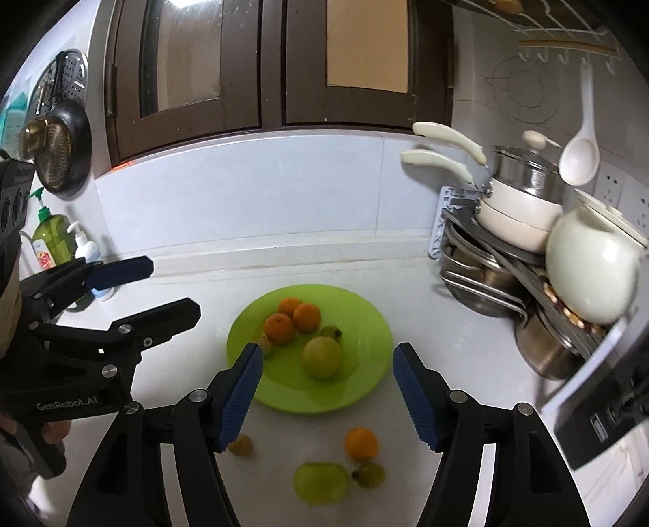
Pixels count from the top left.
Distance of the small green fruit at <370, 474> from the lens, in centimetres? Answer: Roughly 17.8 centimetres.
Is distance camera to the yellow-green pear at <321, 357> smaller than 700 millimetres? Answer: Yes.
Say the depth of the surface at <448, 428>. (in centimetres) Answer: Roughly 6.2 centimetres.
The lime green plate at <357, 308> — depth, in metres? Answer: Roughly 0.376 metres.
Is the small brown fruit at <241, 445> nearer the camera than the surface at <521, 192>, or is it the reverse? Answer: The small brown fruit at <241, 445>.
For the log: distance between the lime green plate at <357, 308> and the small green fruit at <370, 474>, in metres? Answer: Roughly 0.241 metres.
